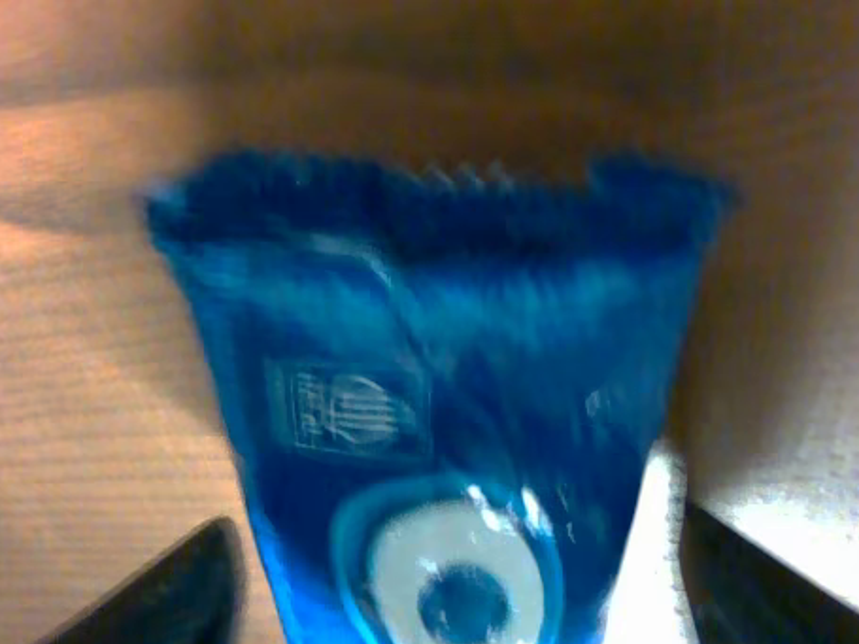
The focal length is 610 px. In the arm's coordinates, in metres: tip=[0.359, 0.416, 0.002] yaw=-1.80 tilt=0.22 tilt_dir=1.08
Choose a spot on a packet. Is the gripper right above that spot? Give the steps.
Packet: pixel (442, 314)
Going straight down, the gripper lands at: (438, 562)
Error right in the image ≈ 0.004 m
Error up in the image ≈ 0.047 m
Image right, in the arm's axes = (cos(yaw), sin(yaw)) = (cos(-1.80), sin(-1.80)) = (-0.227, -0.974)
Image up, in the arm's axes = (-sin(yaw), cos(yaw)) = (0.974, -0.227)
Move = error right · image right + error up · image up = 0.004 · (-0.227, -0.974) + 0.047 · (0.974, -0.227) = (0.045, -0.015) m
Target = tip + move = (0.359, 0.416) + (0.045, -0.015) = (0.404, 0.401) m
Length of the move = √(0.045² + (-0.015)²) = 0.047 m
Lined up (within 0.02 m)? 0.047 ≥ 0.02, so no
